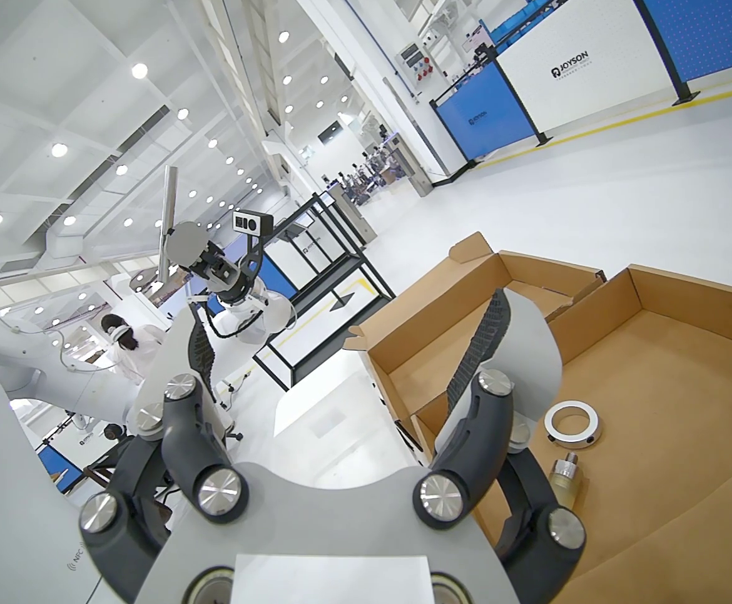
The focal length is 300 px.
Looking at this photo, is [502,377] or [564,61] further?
[564,61]

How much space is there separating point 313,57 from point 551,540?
662.7 cm

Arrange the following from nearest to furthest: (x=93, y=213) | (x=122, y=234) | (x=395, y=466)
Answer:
(x=395, y=466) → (x=93, y=213) → (x=122, y=234)

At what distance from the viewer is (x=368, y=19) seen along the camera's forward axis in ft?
8.243

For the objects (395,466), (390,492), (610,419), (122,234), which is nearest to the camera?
(390,492)

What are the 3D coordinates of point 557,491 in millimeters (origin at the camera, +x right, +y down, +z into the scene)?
(176, 175, 274)

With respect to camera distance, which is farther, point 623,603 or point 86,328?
point 86,328

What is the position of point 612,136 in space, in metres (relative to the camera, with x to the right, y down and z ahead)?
(2.097, -1.391, 2.436)

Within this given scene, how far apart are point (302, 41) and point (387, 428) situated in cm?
575.2

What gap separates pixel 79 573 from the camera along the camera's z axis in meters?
0.338

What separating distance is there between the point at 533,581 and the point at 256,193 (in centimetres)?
667.2

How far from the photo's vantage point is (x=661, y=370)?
11.88 inches

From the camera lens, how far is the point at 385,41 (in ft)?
8.606

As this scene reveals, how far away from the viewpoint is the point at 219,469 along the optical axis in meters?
0.065

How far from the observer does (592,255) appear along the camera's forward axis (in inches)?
62.43

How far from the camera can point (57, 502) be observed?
378mm

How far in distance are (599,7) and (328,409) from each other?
348.8 centimetres

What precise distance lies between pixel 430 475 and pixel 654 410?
1.152ft

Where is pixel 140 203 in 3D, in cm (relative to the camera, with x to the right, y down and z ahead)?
(-418.9, -180.4, 526.2)

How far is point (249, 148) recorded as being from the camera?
19.053ft

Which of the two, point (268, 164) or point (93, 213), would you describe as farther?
point (268, 164)

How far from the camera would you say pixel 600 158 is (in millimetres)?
2303

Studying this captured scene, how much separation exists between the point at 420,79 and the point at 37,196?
5.077 meters
